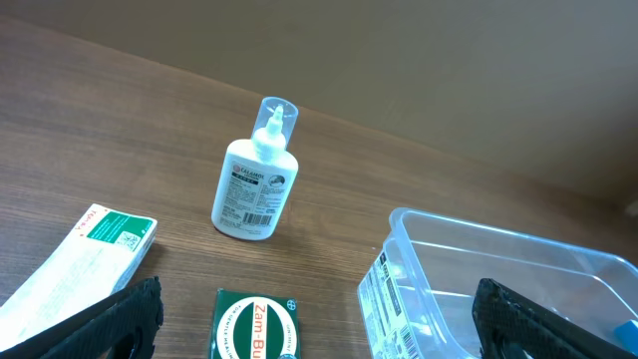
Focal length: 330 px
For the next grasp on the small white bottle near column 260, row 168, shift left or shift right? left
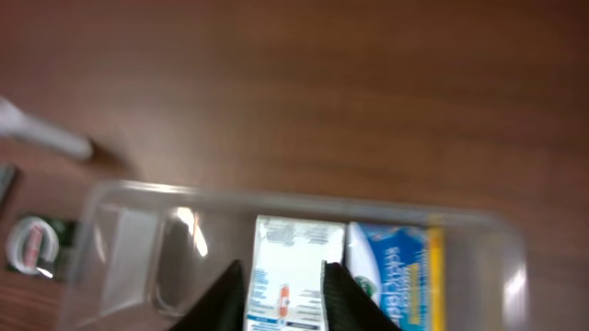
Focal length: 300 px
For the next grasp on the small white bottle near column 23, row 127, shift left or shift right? left
